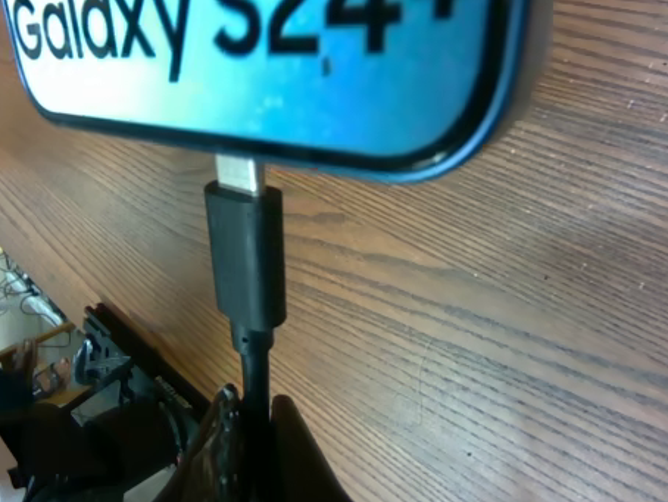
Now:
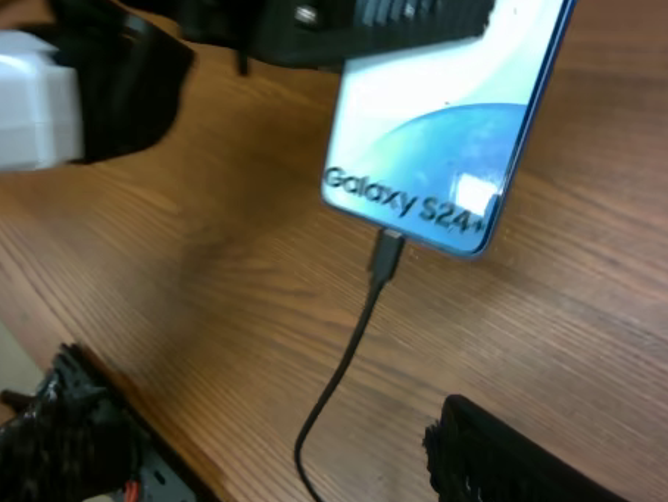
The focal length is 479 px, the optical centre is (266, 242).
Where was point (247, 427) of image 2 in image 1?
[293, 389]
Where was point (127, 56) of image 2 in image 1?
out of view
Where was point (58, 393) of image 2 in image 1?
[91, 362]
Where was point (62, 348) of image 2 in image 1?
[88, 311]
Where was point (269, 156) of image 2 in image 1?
hidden
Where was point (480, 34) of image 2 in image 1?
out of view
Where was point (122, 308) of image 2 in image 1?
[133, 258]
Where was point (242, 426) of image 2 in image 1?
[286, 387]
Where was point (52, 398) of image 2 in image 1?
[91, 365]
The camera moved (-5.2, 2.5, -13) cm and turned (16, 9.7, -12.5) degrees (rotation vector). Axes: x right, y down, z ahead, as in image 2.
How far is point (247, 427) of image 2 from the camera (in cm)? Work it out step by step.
Same point in image 1: (293, 389)
Lens distortion: small
With the camera's turn undone = (293, 389) rotated by (-16, -9.7, 12.5) degrees = (156, 549)
Parallax in y = 549 - 427 = 122 px
Pixels from centre = 549 - 242 = 307 px
Depth = (focal length * move down - pixels from centre * move ahead) / parallax = (479 * 2.5 - 307 * (-13)) / 122 = (1197.5 - (-3991)) / 122 = 5188.5 / 122 = 42.5 cm
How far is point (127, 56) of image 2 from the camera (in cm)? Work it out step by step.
Same point in image 1: out of view, so can't triangulate
Estimated depth ~ 23.8 cm
